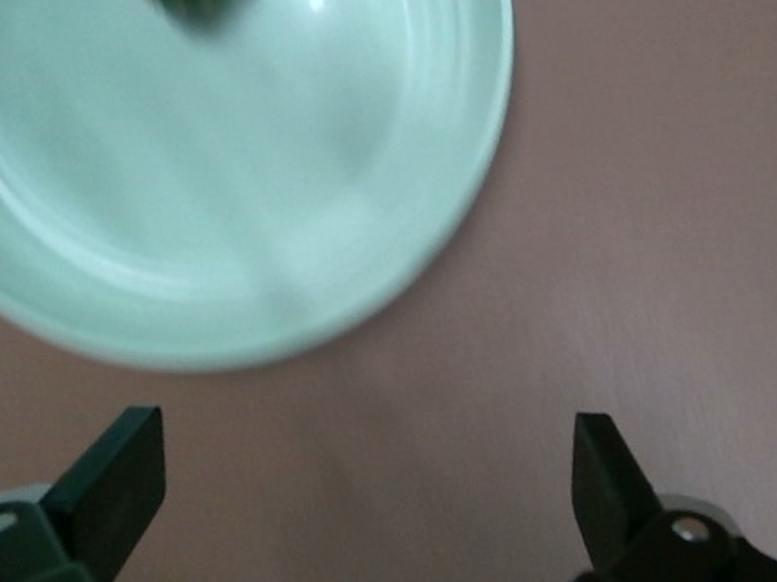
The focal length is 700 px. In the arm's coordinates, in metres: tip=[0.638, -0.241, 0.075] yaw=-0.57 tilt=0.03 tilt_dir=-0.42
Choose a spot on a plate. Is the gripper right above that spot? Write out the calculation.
Plate: pixel (446, 148)
Spot straight below the gripper: (378, 364)
Gap right in the picture ≈ 0.023 m
Gap up in the picture ≈ 0.073 m
Picture right, in the arm's axes = (cos(yaw), sin(yaw)) = (cos(-0.57), sin(-0.57)) = (0.842, -0.540)
Picture up, in the arm's axes = (-sin(yaw), cos(yaw)) = (0.540, 0.842)
Move = gap right · picture right + gap up · picture up = 0.023 · (0.842, -0.540) + 0.073 · (0.540, 0.842) = (0.059, 0.049) m
Target = tip + move = (0.638, -0.241) + (0.059, 0.049) = (0.697, -0.192) m
Distance to move = √(0.059² + 0.049²) = 0.077 m
Lined up (within 0.02 m)? 0.077 ≥ 0.02, so no
